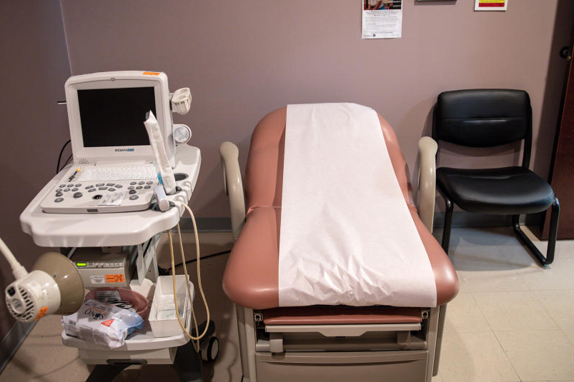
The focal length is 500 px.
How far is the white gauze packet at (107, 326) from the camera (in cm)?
147.5
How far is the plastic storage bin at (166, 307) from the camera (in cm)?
155.7
